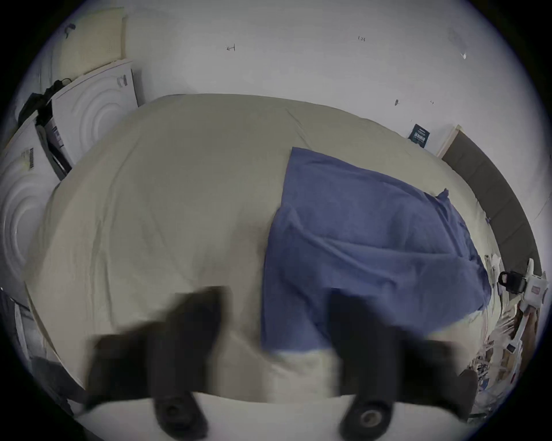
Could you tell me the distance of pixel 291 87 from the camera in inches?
26.77

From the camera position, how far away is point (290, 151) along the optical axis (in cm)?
32.5

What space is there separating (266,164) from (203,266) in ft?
0.668

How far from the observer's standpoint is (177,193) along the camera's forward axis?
0.729ft

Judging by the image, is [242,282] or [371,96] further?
[371,96]

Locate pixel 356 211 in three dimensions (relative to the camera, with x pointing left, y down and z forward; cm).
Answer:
(-12.8, -1.6, 24.0)

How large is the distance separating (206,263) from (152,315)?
9.3 cm

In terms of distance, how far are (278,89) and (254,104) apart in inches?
12.09

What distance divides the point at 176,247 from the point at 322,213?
202 mm

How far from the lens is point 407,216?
23.9cm

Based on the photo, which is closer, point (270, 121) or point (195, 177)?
point (195, 177)

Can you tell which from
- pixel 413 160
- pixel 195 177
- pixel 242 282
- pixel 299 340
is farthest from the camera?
pixel 413 160

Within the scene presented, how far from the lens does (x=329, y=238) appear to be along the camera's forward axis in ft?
0.667

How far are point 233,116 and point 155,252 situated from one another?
44.1 cm

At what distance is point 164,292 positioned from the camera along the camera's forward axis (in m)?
0.144

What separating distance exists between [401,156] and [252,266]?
0.660 meters

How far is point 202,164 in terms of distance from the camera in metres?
0.266

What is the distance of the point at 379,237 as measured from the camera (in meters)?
0.217

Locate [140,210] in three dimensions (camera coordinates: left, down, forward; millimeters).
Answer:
(211, -17, 195)

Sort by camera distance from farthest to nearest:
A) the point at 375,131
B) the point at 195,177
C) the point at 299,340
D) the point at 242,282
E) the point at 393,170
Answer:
1. the point at 375,131
2. the point at 393,170
3. the point at 195,177
4. the point at 242,282
5. the point at 299,340

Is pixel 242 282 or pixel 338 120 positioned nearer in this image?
pixel 242 282

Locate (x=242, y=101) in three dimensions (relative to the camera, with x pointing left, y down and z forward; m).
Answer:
(0.139, -0.495, 0.548)

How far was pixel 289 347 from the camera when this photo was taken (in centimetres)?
13.1
